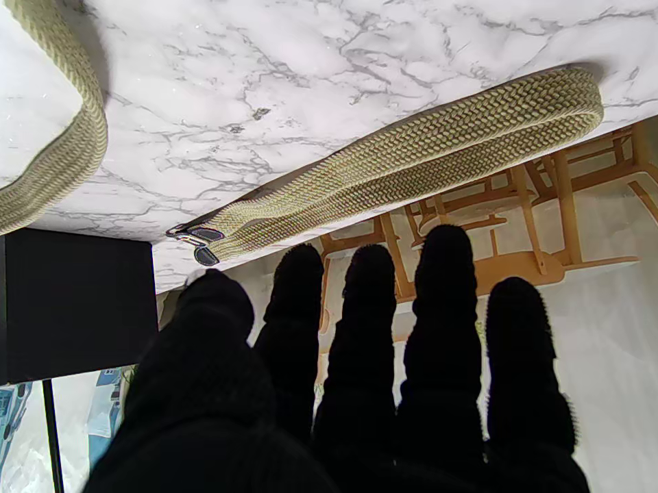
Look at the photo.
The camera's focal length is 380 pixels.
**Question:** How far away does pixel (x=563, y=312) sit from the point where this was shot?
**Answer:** 51.6 centimeters

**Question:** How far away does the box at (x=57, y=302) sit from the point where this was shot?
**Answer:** 38.2 centimeters

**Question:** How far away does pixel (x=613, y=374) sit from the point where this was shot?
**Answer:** 47.0 centimeters

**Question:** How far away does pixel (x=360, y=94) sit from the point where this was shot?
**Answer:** 24.8 centimeters

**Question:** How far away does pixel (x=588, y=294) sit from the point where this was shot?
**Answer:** 50.8 centimeters

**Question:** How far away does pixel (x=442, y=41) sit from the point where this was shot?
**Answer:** 21.0 centimeters

